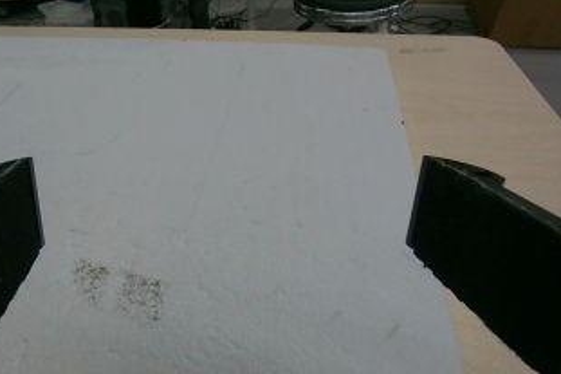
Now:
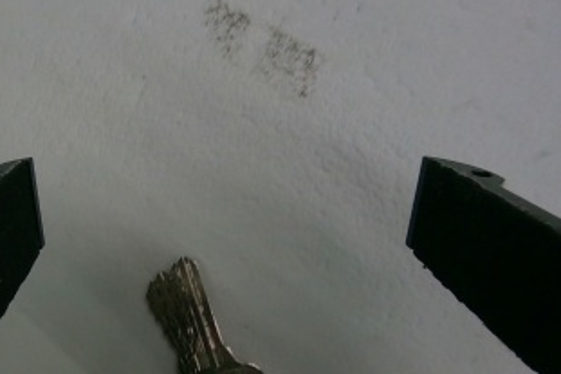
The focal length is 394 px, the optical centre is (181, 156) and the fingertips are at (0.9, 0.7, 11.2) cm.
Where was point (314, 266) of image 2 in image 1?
out of view
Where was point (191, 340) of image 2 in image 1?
out of view
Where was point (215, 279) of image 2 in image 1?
out of view
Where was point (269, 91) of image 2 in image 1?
[129, 323]
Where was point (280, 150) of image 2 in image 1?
[144, 372]
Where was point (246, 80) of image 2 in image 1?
[109, 319]
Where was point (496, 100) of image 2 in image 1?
[294, 282]
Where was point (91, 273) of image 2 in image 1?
out of view
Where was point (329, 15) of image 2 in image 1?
[166, 252]
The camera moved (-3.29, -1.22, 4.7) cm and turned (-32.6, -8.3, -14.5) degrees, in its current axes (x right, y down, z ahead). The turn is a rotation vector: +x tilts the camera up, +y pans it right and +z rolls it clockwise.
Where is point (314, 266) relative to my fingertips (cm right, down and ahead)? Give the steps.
Same point in image 1: out of view, so can't triangulate
Depth by eye ≈ 12.1 cm
Right of the camera = (x - centre x) × depth / focal length = (314 - 181) × 12.1 / 394 = 4.1 cm
Down from the camera = (y - centre y) × depth / focal length = (266 - 156) × 12.1 / 394 = 3.4 cm
From the fingertips = (right, down, depth) - fingertips = (4.1, 3.4, 12.1) - (0.9, 0.7, 11.2) = (3.2, 2.7, 0.9) cm
Between the fingers? no
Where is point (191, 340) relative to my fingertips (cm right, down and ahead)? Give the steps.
Same point in image 1: out of view, so can't triangulate
Depth by eye ≈ 11.6 cm
Right of the camera = (x - centre x) × depth / focal length = (191 - 181) × 11.6 / 394 = 0.3 cm
Down from the camera = (y - centre y) × depth / focal length = (340 - 156) × 11.6 / 394 = 5.4 cm
From the fingertips = (right, down, depth) - fingertips = (0.3, 5.4, 11.6) - (0.9, 0.7, 11.2) = (-0.6, 4.7, 0.4) cm
Between the fingers? no
